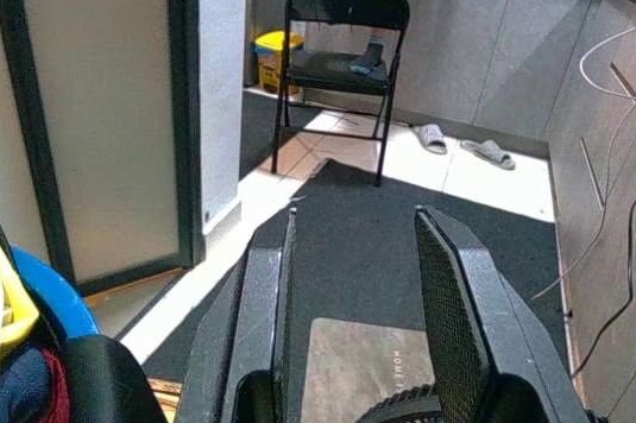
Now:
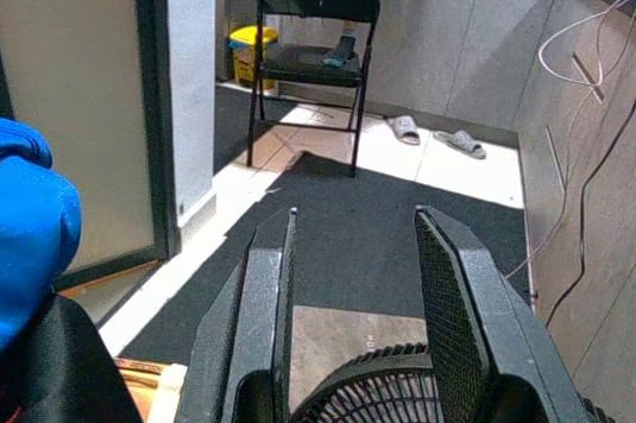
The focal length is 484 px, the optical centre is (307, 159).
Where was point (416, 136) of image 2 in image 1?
[443, 145]
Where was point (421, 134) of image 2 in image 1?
[448, 143]
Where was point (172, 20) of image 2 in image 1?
[203, 27]
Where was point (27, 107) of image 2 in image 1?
[58, 111]
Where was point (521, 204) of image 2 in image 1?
[552, 218]
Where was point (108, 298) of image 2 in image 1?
[132, 306]
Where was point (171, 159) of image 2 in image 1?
[198, 167]
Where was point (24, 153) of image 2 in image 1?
moved
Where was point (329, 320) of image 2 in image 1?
[355, 334]
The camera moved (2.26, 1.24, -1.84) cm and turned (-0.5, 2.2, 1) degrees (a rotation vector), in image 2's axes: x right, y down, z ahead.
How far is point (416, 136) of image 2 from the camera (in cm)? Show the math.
Same point in image 1: (443, 145)
Lens distortion: small
Corrected for the turn = (443, 145) rotated by (0.5, -2.2, -1) degrees = (423, 139)
Parallax in x = 423 - 416 = 7 px, too small to triangulate
Estimated depth: about 193.2 cm
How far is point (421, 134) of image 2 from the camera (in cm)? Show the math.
Same point in image 1: (448, 143)
Lens distortion: small
Corrected for the turn = (448, 143) rotated by (0.5, -2.2, -1) degrees = (428, 137)
Parallax in x = 428 - 421 = 7 px, too small to triangulate
Estimated depth: about 199.2 cm
